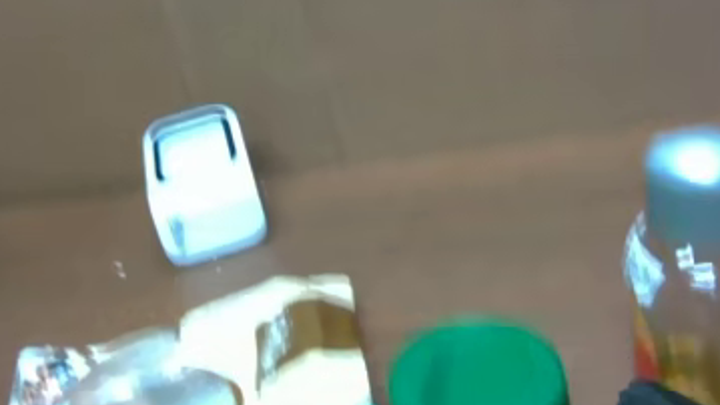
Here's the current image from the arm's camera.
A list sorted from nearest to farthest from the camera puts the yellow bottle @ (704, 285) before the white scanner. Is that order correct or wrong?
Correct

Would it be a mistake to say the white scanner is farther from the camera than the yellow bottle @ (704, 285)?
No

A box must be placed so both the white scanner and the yellow bottle @ (704, 285) are to its right in the image. Which one should it sit just beside, the white scanner or the yellow bottle @ (704, 285)?
The white scanner

After turning the picture upside down, would the white scanner end up nearer the bottom edge than the yellow bottle @ (704, 285)?
Yes

To widen the gap between the white scanner and the yellow bottle @ (704, 285), which way in the picture should the white scanner be slid, right or left?
Left

